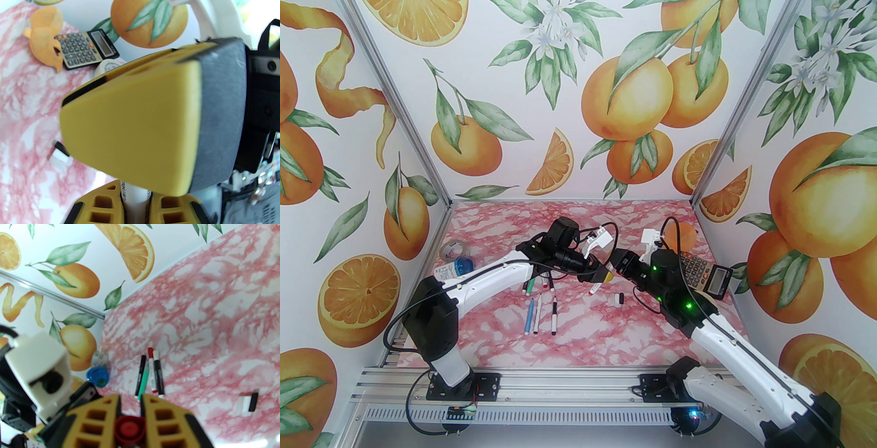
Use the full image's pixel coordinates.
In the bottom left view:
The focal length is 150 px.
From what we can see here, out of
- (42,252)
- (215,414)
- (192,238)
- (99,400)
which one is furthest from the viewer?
(42,252)

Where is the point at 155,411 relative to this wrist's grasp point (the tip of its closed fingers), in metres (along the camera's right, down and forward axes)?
(0.010, -0.006, -0.023)

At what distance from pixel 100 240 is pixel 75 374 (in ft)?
2.25

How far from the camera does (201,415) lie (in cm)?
24.9

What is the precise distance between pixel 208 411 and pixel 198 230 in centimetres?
53.9

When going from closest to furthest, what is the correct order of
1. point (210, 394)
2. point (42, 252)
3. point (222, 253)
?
1. point (210, 394)
2. point (222, 253)
3. point (42, 252)

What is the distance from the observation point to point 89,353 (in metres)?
0.85

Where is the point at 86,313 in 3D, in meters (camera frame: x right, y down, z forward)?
(-0.286, -0.103, 0.911)

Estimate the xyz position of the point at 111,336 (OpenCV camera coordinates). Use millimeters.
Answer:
(-101, 34, 729)

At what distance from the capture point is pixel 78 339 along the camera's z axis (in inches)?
32.55

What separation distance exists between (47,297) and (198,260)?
0.82 m

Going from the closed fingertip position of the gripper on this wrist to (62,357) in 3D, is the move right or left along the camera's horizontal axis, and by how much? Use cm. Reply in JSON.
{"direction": "left", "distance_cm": 4.6}

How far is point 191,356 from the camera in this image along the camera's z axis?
1.105 feet

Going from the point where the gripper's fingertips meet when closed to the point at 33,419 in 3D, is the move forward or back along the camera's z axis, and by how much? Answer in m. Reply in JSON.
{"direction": "forward", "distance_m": 0.058}

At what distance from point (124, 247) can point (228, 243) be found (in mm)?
382

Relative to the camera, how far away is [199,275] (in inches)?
15.30

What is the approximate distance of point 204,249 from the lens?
396 millimetres

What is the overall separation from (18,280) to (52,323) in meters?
0.37

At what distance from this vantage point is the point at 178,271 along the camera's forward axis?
47.8 cm

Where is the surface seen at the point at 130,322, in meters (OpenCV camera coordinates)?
(-0.006, -0.033, 0.631)

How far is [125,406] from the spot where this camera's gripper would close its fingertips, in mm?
436

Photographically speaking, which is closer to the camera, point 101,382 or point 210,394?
point 210,394

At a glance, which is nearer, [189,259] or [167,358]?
[167,358]

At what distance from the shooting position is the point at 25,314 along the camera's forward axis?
0.65 metres

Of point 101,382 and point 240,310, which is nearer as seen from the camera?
point 240,310

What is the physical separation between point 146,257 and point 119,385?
0.51m

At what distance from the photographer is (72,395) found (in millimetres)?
138
